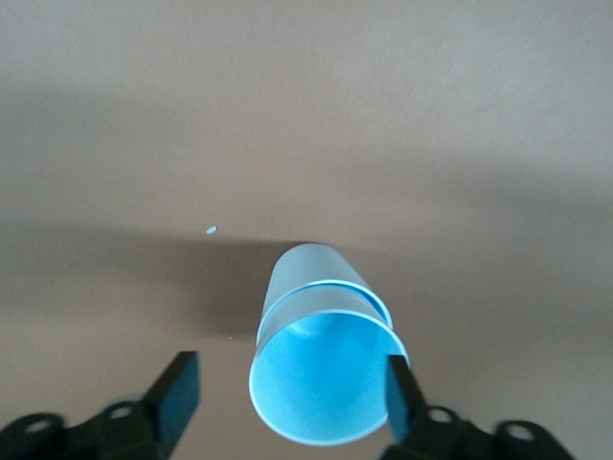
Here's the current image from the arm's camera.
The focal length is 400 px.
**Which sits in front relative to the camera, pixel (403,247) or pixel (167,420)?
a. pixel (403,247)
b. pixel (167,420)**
b. pixel (167,420)

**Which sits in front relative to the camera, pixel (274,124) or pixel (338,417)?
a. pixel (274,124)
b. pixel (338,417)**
b. pixel (338,417)

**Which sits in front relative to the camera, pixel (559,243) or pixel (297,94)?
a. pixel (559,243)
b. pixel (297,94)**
b. pixel (297,94)

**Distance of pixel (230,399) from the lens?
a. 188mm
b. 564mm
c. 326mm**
c. 326mm

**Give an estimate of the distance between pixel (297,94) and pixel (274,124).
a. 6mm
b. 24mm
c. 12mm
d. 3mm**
b. 24mm

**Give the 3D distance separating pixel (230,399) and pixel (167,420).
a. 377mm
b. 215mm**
b. 215mm

